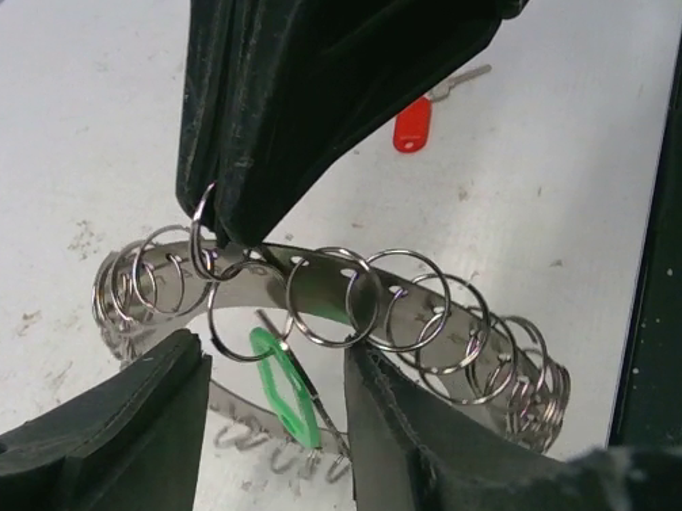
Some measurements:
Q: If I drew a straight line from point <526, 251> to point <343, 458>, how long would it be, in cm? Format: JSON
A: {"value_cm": 14.8}
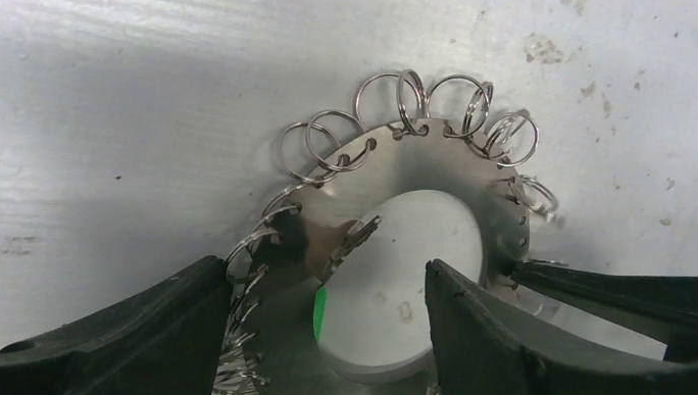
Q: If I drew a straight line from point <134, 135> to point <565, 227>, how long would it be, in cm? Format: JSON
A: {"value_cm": 19.7}
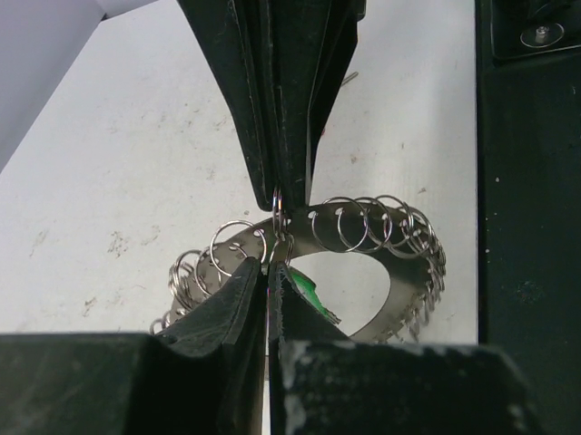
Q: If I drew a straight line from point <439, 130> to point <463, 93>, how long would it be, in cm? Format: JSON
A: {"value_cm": 4.2}
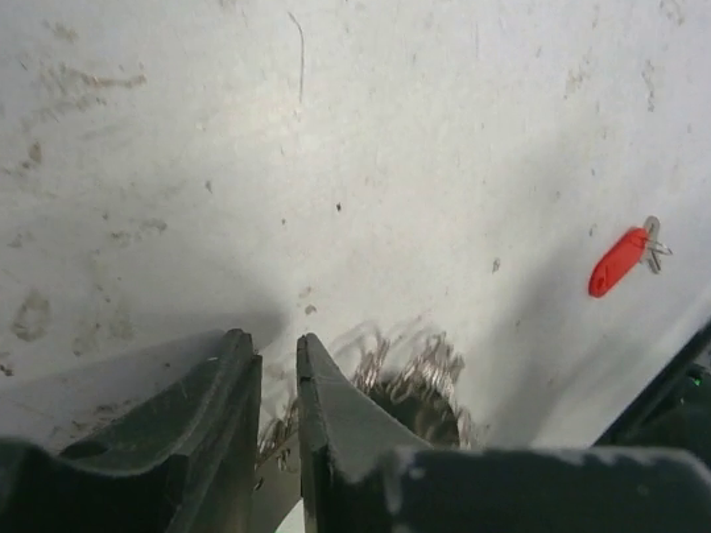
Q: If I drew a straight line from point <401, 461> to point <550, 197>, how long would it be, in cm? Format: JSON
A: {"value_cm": 22.6}
